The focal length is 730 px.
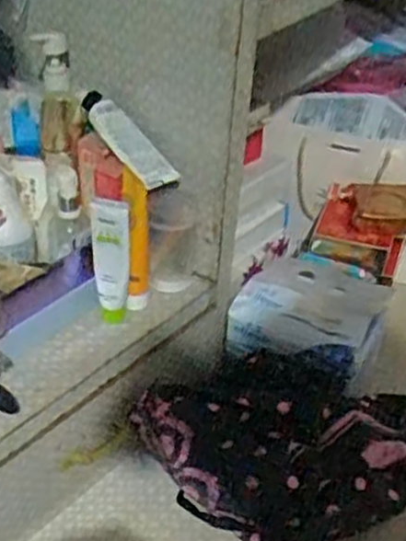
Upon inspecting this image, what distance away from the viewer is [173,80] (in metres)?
0.681

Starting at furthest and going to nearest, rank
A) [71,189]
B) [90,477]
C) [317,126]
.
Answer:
[317,126]
[90,477]
[71,189]

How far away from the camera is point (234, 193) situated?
71.4 centimetres

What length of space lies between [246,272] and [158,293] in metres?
0.163

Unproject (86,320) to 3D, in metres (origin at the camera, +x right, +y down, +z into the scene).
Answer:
(-0.112, 0.049, 0.697)

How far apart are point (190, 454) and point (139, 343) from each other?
0.115 m

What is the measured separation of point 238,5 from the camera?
59.8 centimetres

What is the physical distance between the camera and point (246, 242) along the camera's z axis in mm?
875

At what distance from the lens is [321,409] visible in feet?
2.301

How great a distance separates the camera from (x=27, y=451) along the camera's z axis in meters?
0.608

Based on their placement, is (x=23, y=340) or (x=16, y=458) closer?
(x=16, y=458)

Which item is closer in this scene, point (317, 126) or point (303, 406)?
point (303, 406)

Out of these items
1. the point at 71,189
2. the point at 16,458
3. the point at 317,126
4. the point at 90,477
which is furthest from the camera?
the point at 317,126

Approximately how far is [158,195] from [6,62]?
21.1 centimetres

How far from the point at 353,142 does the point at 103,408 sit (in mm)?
467

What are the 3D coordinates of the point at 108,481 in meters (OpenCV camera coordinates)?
(-0.097, 0.220, 0.737)

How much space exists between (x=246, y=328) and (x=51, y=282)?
0.212 metres

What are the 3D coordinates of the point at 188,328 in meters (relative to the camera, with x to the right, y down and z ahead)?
(-0.016, 0.062, 0.773)

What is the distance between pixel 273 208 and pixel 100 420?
35.1 cm

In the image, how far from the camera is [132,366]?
2.278 feet

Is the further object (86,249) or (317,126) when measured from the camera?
(317,126)

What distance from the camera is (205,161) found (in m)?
0.686

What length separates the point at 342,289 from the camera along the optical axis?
81.0 cm
